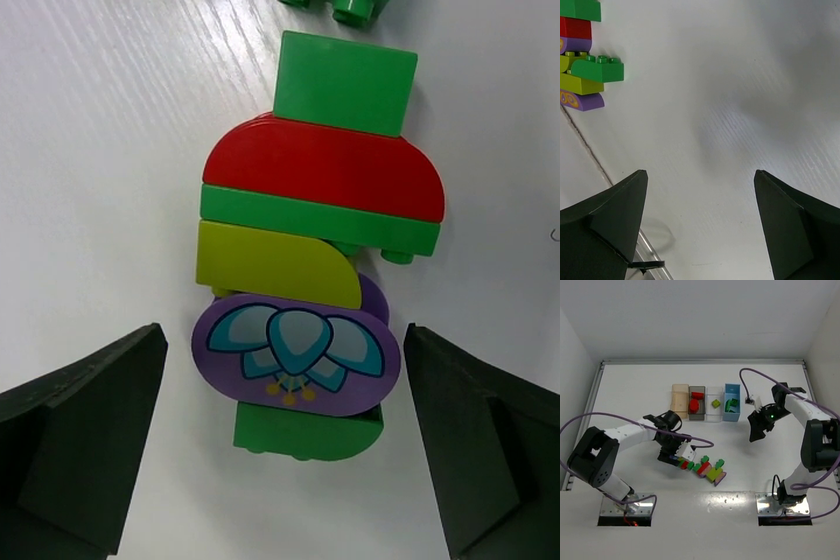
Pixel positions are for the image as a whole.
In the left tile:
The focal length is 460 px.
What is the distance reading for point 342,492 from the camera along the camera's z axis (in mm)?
197

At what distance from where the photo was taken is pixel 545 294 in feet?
0.497

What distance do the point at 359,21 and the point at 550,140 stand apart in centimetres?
6.8

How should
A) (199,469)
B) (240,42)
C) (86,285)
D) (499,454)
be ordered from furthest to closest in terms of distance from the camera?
(199,469), (86,285), (240,42), (499,454)

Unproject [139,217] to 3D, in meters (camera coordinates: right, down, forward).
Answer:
(-0.048, -0.021, 0.158)

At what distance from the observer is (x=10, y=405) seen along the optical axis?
88mm

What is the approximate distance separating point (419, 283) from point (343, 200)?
0.055m

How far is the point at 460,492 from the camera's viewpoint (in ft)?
0.324

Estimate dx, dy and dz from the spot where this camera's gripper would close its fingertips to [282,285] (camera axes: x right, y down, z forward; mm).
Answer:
(-1, -17, -21)

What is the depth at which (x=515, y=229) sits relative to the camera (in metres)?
0.144

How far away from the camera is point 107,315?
6.87 inches

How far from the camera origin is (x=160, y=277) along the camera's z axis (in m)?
0.166

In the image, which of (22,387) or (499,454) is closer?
(499,454)

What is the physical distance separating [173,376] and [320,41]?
0.132 m

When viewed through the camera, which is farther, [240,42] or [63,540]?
[240,42]

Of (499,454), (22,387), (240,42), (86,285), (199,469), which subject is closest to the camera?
(499,454)

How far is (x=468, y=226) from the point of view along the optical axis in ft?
0.478

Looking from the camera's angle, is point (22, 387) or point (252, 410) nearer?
point (22, 387)

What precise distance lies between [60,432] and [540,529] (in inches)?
3.37

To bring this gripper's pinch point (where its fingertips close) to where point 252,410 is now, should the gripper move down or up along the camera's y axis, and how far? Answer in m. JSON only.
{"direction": "down", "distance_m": 0.023}

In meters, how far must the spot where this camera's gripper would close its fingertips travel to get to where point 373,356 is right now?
0.031

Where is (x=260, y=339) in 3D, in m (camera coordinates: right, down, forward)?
(-0.006, 0.017, 0.135)

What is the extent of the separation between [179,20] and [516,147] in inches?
4.19

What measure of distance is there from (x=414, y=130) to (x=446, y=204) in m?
0.026

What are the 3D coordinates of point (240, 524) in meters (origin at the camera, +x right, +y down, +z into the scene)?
(-0.018, 0.114, 0.212)

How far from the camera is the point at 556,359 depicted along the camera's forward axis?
16.1 centimetres

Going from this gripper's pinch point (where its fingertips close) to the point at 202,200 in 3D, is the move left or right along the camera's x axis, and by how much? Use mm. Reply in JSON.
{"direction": "left", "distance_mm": 22}
